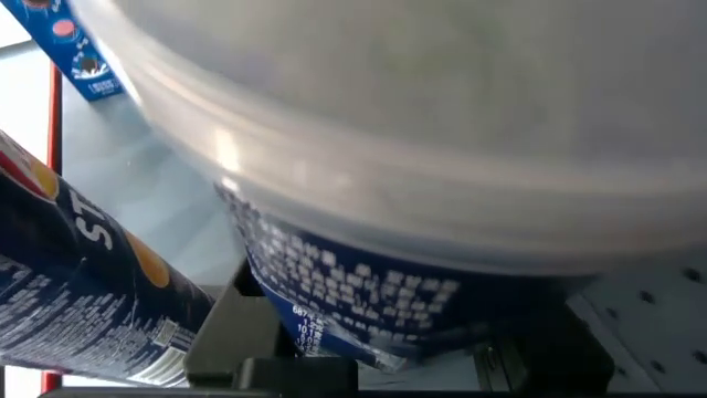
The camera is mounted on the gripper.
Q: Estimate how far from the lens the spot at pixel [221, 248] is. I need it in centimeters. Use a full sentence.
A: The camera is separated from the spot at pixel [221, 248] by 28.6cm.
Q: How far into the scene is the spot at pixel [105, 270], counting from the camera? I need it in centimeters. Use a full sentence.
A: The range from the camera to the spot at pixel [105, 270] is 14.0cm.
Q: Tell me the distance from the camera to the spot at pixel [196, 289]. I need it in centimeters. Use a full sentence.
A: As far as I can tell, the spot at pixel [196, 289] is 22.7cm from the camera.
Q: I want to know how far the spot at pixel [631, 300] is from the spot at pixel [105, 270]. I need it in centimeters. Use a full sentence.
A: The direct distance between the spot at pixel [631, 300] and the spot at pixel [105, 270] works out to 23.4cm.
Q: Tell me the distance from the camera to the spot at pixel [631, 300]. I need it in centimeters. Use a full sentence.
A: The camera is separated from the spot at pixel [631, 300] by 17.4cm.
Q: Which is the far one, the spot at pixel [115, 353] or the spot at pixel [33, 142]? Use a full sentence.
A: Of the spot at pixel [115, 353] and the spot at pixel [33, 142], the one farther from the camera is the spot at pixel [33, 142].
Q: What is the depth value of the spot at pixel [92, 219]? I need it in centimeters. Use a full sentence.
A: The z-distance from the camera to the spot at pixel [92, 219] is 14.0cm.
